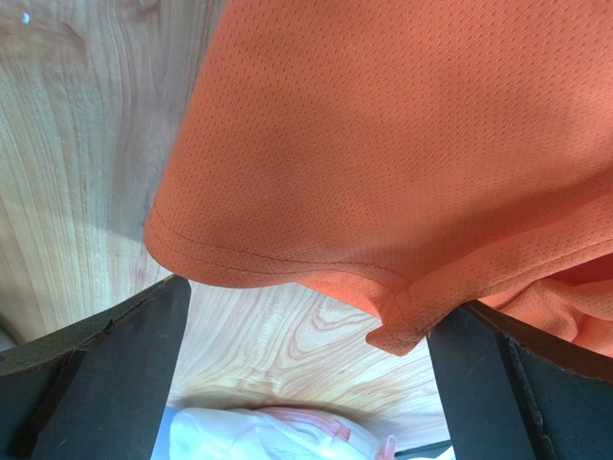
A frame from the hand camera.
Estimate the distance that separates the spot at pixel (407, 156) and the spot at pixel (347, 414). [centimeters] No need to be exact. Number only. 25
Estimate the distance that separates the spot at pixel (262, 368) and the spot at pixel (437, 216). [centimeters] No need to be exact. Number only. 17
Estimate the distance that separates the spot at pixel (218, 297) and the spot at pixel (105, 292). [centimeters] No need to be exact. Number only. 6
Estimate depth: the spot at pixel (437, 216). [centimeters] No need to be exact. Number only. 12
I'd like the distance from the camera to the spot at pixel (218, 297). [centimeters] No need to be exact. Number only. 18
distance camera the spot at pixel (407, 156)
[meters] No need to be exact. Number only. 0.10
